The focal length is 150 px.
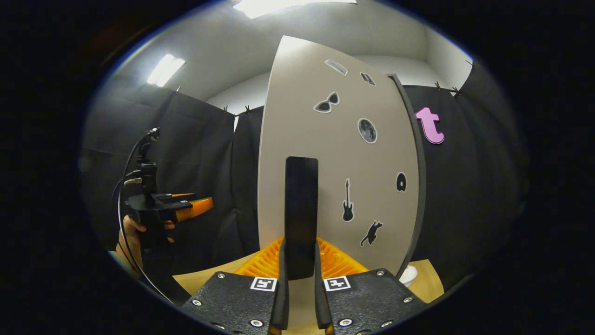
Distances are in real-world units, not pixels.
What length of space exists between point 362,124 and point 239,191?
2.882 feet

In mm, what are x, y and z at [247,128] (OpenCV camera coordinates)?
(-338, -321, 918)

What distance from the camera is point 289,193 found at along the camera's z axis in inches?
4.51

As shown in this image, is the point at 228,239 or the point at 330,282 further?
the point at 228,239

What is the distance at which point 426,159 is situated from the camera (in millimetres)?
532

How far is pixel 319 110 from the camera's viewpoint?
0.521 ft

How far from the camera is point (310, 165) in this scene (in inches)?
4.79

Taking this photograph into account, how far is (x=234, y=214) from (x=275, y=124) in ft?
3.188

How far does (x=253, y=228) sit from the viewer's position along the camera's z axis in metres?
0.857

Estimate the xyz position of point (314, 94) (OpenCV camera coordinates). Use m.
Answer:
(0.019, -0.107, 0.160)

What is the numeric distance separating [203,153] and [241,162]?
343mm

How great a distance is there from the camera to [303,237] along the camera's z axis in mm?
114

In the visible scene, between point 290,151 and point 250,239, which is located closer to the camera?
point 290,151

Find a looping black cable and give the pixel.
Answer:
(122, 195)

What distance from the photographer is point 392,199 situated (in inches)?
6.99

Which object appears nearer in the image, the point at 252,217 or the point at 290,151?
the point at 290,151

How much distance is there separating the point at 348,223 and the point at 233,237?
1001mm

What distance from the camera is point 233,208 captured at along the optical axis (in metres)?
0.927
